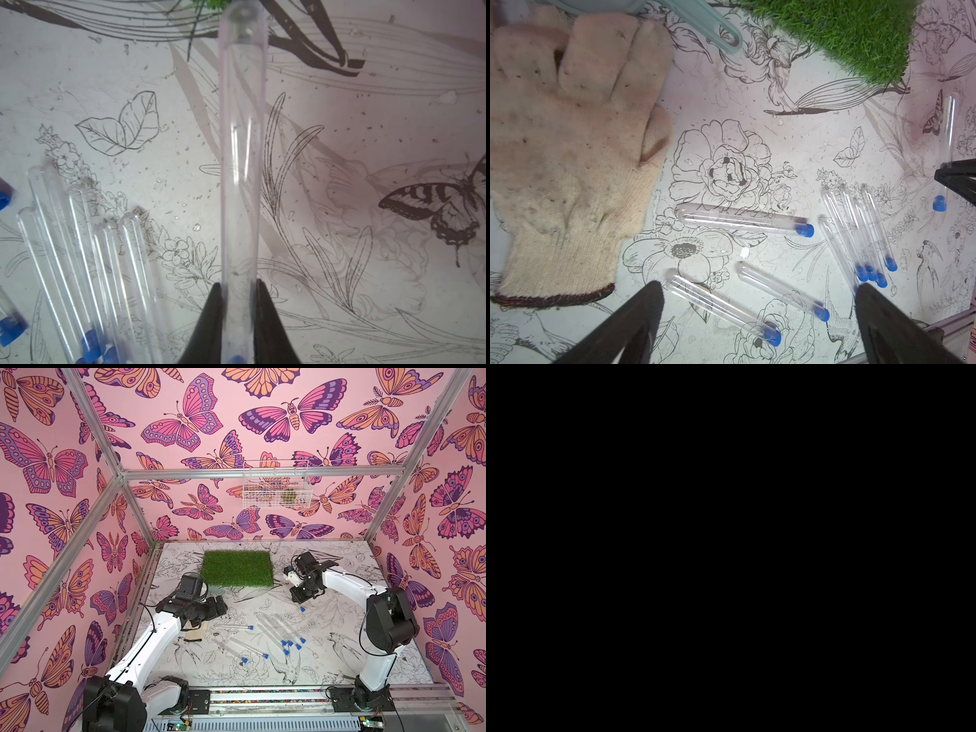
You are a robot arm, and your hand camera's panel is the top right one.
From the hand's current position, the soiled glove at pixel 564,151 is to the left.
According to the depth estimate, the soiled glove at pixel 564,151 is 144 millimeters from the camera.
